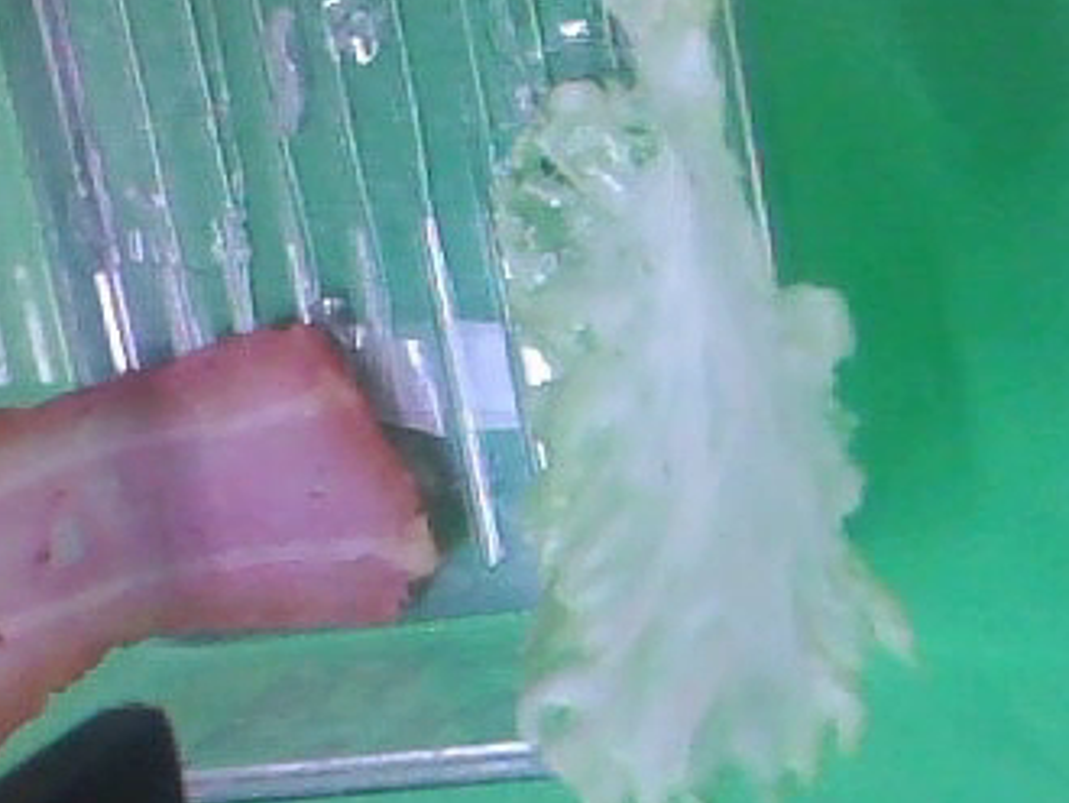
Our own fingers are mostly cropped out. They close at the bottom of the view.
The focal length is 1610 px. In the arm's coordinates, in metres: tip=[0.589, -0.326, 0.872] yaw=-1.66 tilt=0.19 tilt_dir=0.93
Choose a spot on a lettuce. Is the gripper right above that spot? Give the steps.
Lettuce: at (711, 620)
Going straight down, the gripper lands at: (829, 583)
Gap right in the picture ≈ -0.014 m
Gap up in the picture ≈ -0.011 m
Picture right, in the arm's axes = (cos(yaw), sin(yaw)) = (cos(-1.66), sin(-1.66)) = (-0.089, -0.996)
Picture up, in the arm's axes = (-sin(yaw), cos(yaw)) = (0.996, -0.089)
Move = gap right × picture right + gap up × picture up = -0.014 × (-0.089, -0.996) + (-0.011) × (0.996, -0.089) = (-0.010, 0.015) m
Target = tip + move = (0.589, -0.326) + (-0.010, 0.015) = (0.579, -0.311) m
Distance to move = √((-0.010)² + 0.015²) = 0.018 m
Lined up (within 0.02 m)? 0.018 < 0.02, so yes
